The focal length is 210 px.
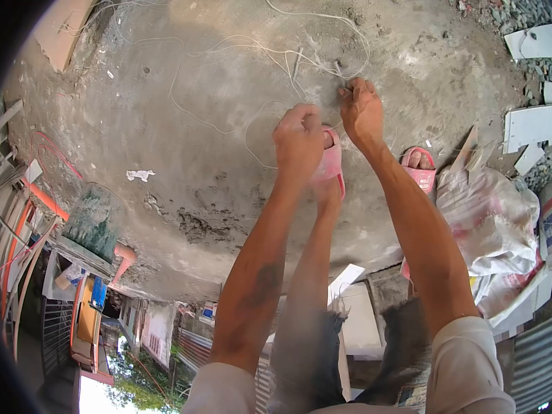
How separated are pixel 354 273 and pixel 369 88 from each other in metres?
0.852

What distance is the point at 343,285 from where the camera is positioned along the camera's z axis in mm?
983

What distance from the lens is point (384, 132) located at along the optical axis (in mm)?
416

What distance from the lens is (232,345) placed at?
20.9 centimetres

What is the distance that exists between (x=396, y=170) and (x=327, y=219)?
0.236m

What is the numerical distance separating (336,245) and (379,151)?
23.99 inches

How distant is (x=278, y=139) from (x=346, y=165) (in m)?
0.290

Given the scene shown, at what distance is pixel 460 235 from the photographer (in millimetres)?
447

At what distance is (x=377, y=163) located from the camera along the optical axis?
0.884 ft

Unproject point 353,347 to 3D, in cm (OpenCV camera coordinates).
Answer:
(55.1, 106.5, 126.2)

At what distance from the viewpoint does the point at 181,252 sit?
1.177 m

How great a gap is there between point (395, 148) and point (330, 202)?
21.0 centimetres

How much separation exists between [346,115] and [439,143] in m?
0.306

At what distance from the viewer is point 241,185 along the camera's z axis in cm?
61.7

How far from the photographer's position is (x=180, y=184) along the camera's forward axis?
636 mm

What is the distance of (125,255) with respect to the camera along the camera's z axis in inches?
47.39

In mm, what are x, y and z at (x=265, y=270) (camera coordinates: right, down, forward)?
(-14, 76, 249)

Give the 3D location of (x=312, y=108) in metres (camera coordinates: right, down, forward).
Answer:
(0.054, -0.155, 0.305)
